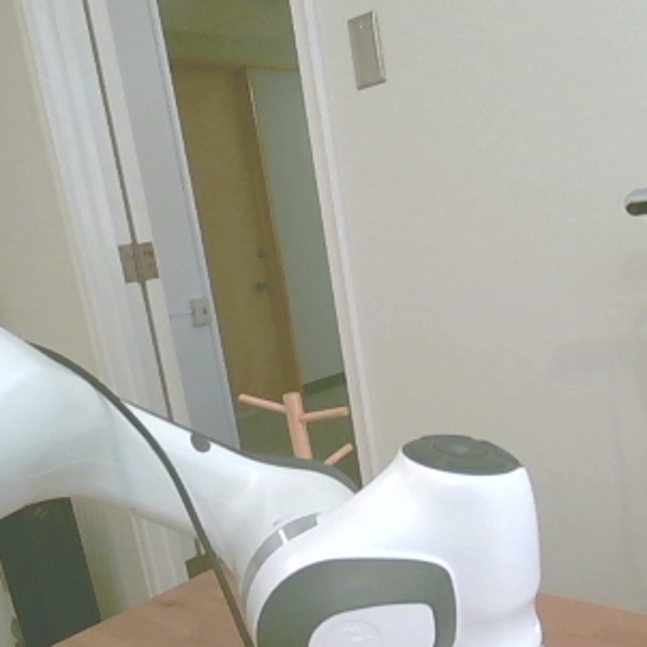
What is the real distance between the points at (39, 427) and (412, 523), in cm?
19.2
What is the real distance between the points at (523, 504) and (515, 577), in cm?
4.2
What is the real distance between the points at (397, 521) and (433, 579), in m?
0.036
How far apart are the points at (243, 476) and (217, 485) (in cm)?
1.7
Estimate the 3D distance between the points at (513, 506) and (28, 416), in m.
0.250
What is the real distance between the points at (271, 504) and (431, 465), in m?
0.113
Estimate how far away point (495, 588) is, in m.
0.475
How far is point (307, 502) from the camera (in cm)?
50.6
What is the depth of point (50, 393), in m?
0.399
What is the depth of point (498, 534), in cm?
46.8
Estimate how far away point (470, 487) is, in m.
0.459
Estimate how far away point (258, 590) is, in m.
0.455
